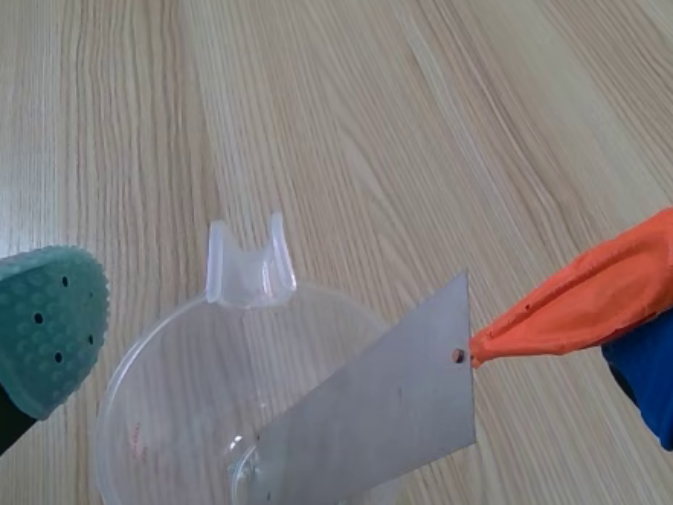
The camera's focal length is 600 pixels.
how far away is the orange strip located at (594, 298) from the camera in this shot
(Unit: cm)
8.8 cm.

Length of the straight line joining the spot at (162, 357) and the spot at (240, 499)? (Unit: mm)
83 mm.

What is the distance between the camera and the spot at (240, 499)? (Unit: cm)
24.6 cm.

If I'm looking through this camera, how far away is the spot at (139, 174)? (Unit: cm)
34.6 cm.

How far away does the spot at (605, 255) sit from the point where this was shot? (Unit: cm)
8.8 cm.

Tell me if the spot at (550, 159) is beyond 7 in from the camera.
Yep.

